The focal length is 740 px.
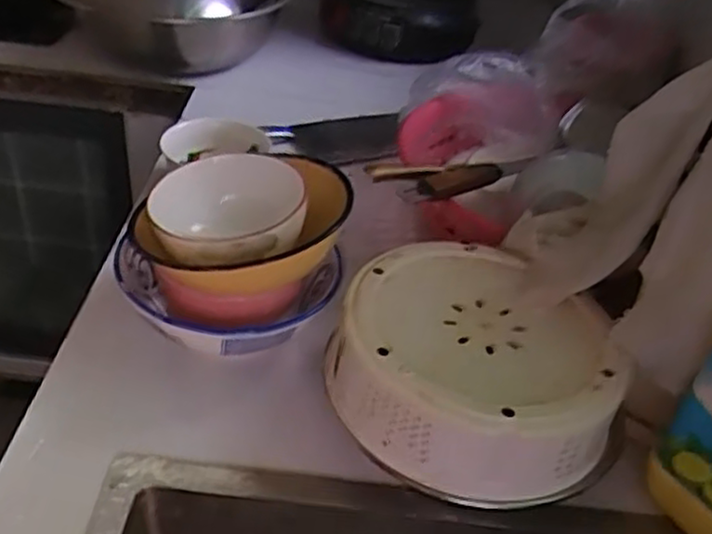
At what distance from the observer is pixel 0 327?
1.383 m

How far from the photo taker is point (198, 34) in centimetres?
95.8

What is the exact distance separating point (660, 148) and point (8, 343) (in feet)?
4.097

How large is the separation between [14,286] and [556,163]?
40.07 inches

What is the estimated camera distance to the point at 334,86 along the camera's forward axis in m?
1.118

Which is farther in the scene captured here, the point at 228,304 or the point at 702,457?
the point at 228,304

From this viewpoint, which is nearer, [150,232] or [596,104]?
[150,232]

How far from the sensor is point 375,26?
3.912 ft

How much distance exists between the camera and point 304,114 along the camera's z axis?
109.1 centimetres

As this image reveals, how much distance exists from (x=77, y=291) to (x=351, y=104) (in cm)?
60.9

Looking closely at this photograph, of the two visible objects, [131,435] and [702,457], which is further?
[131,435]

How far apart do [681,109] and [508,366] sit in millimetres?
216

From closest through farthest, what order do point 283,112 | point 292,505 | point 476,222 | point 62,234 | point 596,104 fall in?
point 292,505
point 476,222
point 596,104
point 283,112
point 62,234

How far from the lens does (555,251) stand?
609mm

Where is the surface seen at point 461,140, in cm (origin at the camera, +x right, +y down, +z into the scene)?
(12.8, -15.4, 90.1)

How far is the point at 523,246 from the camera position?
0.616 meters

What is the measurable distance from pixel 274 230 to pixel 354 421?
0.154 m

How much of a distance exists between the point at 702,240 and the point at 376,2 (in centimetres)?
81.2

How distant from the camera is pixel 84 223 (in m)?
1.228

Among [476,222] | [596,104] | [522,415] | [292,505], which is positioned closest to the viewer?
[522,415]

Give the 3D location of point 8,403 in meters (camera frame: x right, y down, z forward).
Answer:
(-0.693, 0.272, 1.484)

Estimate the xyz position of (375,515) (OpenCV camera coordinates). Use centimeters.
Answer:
(1.4, 18.0, 53.8)

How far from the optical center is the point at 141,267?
629mm
